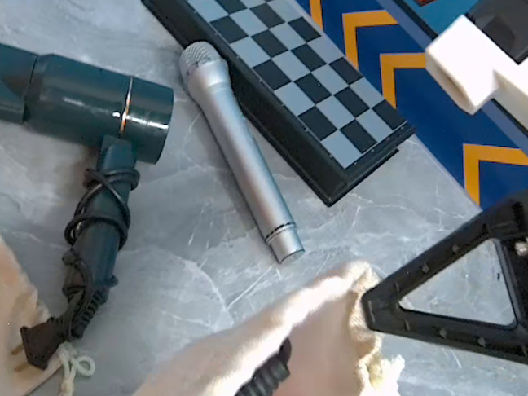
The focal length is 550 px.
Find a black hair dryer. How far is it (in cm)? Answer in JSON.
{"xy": [85, 104], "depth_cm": 45.1}
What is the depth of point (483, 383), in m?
0.515
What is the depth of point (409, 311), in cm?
24.0
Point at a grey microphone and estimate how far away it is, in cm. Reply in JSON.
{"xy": [205, 73], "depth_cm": 55.2}
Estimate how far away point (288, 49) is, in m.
0.637
